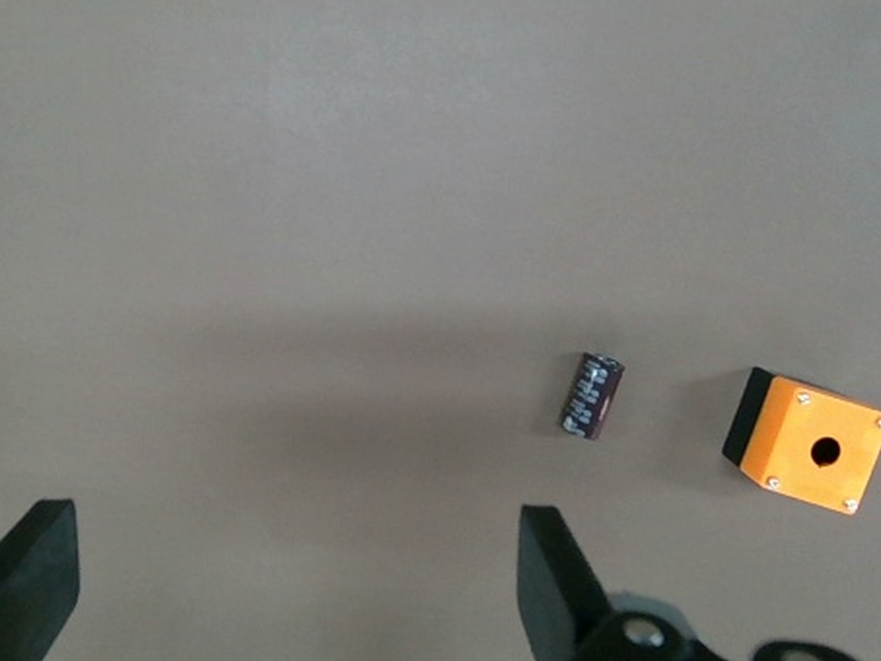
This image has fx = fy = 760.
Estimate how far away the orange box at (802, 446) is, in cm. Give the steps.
Actual size ~ 8.2 cm
Edge pixels: (785, 495), (824, 389)
Apparent size = sqrt((824 - 785)**2 + (495 - 389)**2) = 113 px
Distance from the camera = focal length * actual size / apparent size = 760 * 8.2 / 113 = 55.2 cm
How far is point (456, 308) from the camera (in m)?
0.59
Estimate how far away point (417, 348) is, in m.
0.60
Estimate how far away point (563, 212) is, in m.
0.58
